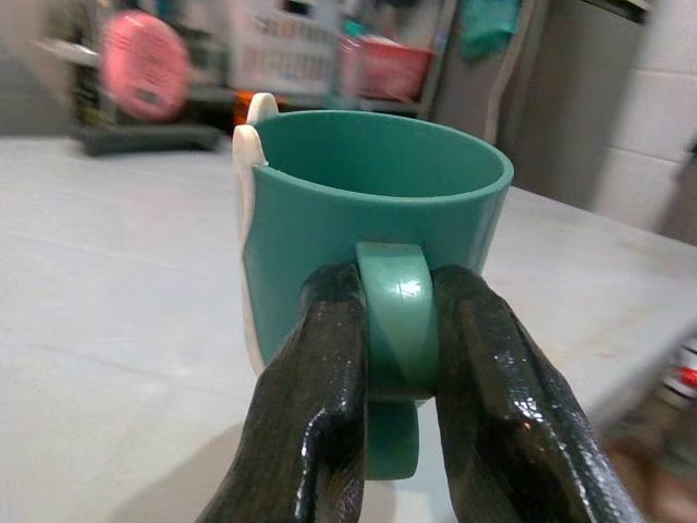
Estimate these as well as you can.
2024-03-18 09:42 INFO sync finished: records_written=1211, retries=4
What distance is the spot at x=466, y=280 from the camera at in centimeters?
8.2cm
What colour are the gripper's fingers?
The gripper's fingers are black.
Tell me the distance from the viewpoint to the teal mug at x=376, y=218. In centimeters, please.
9.4cm
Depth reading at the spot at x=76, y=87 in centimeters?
80.2cm
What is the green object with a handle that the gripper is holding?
A mug
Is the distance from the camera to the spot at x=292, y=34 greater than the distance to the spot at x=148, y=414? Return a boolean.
True
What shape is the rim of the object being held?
The rim is round.
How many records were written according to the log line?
1211 records
